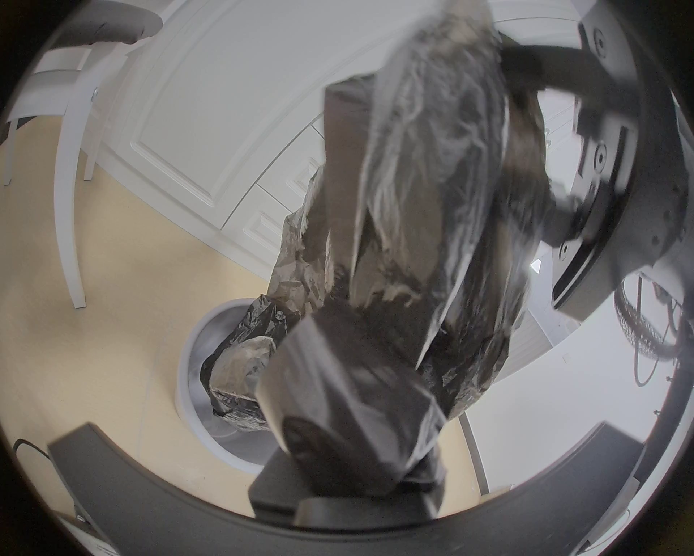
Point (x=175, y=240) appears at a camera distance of 16 inches.
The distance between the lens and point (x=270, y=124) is 12 inches.
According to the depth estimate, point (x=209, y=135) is 11 inches from the camera.
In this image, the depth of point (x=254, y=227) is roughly 19 inches.
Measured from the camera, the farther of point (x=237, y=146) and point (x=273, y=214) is point (x=273, y=214).
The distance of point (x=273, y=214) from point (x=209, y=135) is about 10 inches.
